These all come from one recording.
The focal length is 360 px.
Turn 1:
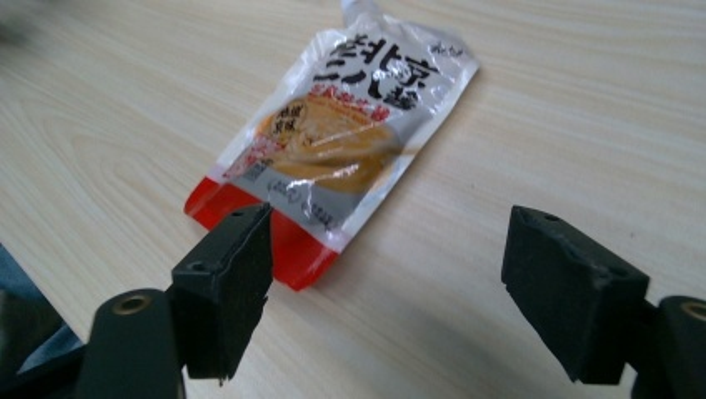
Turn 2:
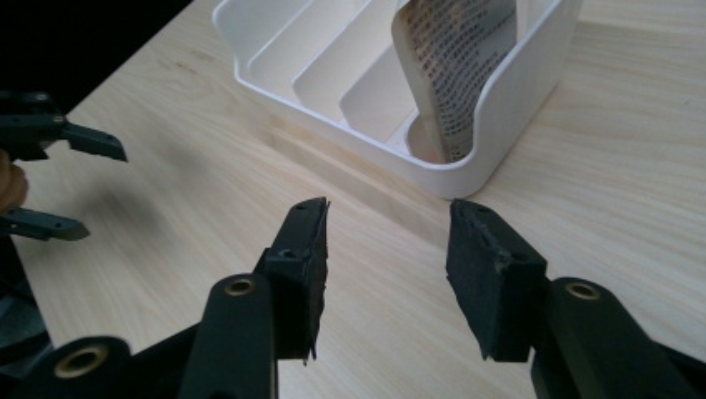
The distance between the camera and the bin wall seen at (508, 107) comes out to eighteen centimetres.
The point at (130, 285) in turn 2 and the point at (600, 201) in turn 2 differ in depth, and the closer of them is the point at (600, 201) in turn 2.
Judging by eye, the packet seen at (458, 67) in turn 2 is sixteen centimetres from the camera.
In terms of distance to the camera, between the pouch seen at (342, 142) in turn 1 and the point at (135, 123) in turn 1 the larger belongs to the point at (135, 123) in turn 1.
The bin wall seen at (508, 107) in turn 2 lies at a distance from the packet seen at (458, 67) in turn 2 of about four centimetres.
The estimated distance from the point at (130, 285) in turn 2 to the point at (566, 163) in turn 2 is thirty-three centimetres.
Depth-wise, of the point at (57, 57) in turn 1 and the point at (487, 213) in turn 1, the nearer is the point at (487, 213) in turn 1.
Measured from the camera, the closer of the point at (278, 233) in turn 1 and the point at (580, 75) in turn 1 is the point at (278, 233) in turn 1.
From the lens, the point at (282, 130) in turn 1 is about eighteen centimetres away.
